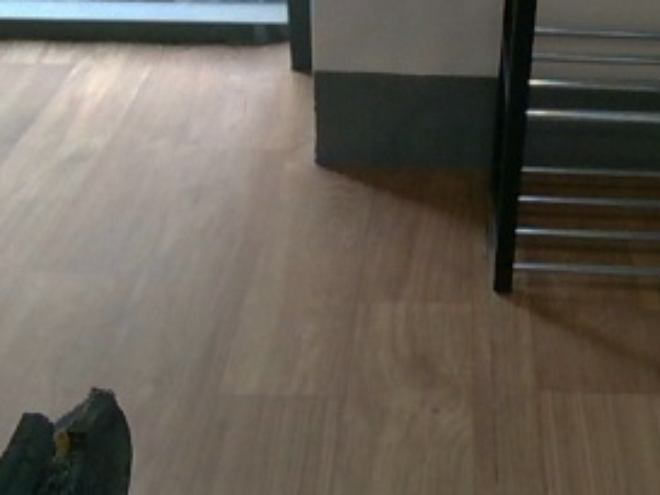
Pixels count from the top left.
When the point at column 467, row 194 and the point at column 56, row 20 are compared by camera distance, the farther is the point at column 56, row 20.
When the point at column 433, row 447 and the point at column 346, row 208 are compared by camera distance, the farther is the point at column 346, row 208.
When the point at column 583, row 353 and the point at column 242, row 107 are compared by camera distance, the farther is the point at column 242, row 107.
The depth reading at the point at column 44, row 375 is 84.8 cm.
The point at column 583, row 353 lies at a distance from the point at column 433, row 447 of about 17.3 cm.
